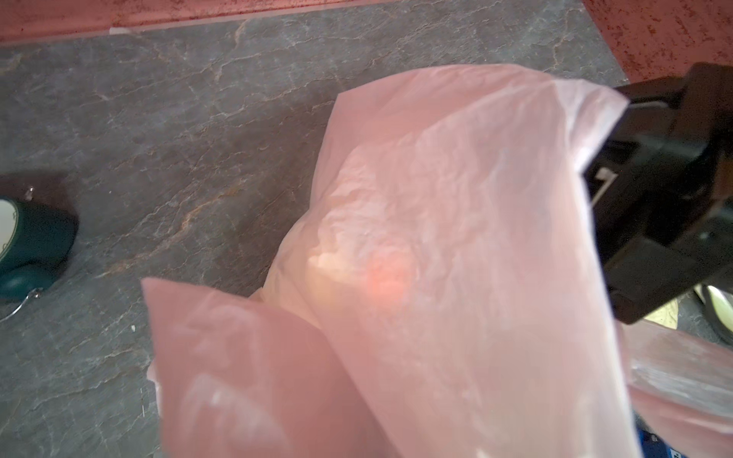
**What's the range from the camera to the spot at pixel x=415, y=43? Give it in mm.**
about 433 millimeters

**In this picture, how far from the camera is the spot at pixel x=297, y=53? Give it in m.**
about 0.389 meters

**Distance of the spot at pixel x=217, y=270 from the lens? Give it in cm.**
about 29.8 centimeters

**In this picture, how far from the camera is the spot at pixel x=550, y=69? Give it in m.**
about 0.471 meters

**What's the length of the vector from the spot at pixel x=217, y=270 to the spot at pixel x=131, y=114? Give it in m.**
about 0.222 meters

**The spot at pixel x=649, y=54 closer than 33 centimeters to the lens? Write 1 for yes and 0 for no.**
0

